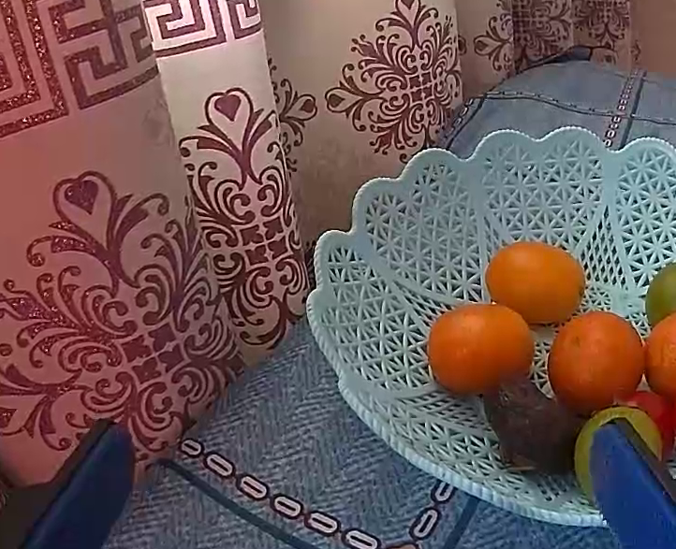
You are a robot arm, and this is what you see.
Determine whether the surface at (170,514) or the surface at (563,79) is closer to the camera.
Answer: the surface at (170,514)
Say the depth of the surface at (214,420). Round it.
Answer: 23 cm
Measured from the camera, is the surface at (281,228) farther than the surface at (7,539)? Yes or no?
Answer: yes
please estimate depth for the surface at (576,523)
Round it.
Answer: 12 cm
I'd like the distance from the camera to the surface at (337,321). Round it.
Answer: 21 cm
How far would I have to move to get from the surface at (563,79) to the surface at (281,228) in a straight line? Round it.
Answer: 35 cm
